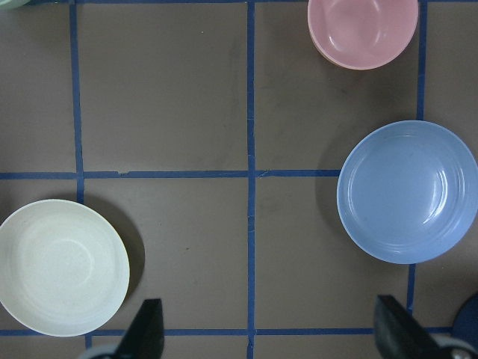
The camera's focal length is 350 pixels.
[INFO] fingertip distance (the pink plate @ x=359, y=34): 43.0 cm
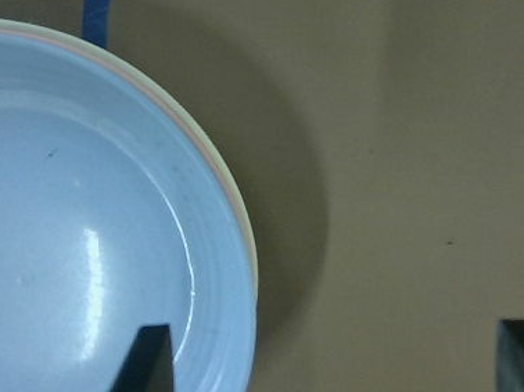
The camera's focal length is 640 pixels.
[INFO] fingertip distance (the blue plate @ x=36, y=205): 16.1 cm
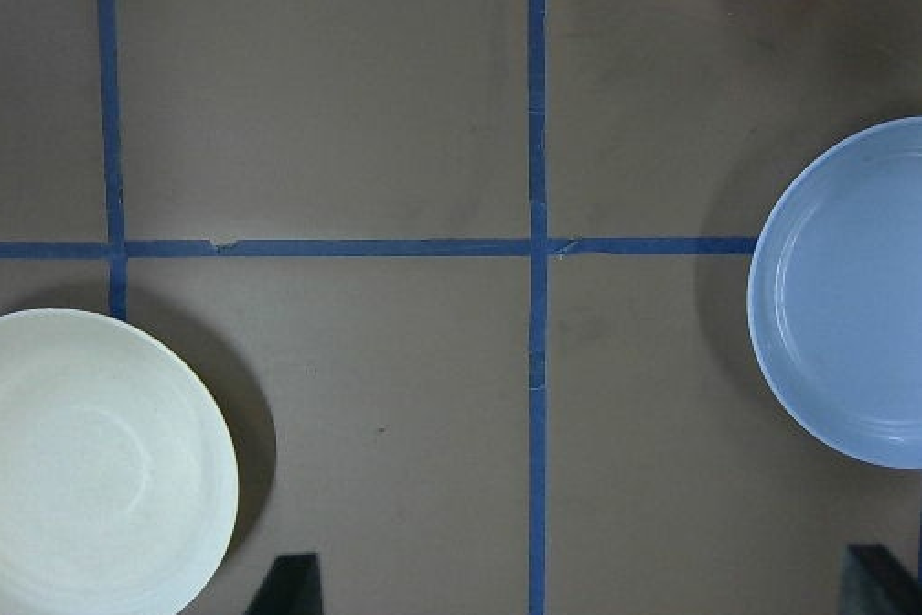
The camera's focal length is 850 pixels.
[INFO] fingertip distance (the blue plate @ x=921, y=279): 40.9 cm
